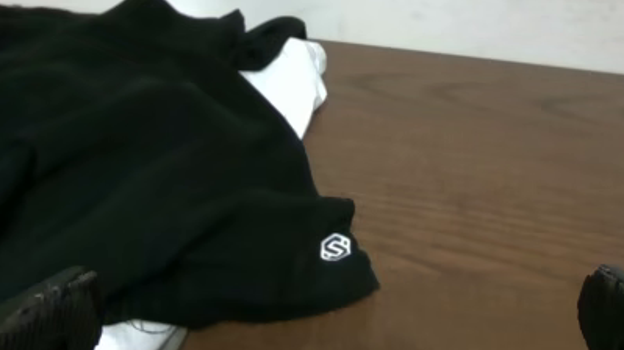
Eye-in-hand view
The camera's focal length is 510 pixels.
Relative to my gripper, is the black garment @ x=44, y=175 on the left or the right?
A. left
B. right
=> A.
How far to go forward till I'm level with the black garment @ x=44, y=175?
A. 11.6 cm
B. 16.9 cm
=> B.
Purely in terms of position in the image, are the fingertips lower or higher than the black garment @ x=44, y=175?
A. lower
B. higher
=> A.
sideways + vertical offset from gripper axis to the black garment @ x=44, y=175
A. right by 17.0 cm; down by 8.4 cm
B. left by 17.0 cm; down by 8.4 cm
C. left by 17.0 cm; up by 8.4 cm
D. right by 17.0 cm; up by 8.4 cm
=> B.
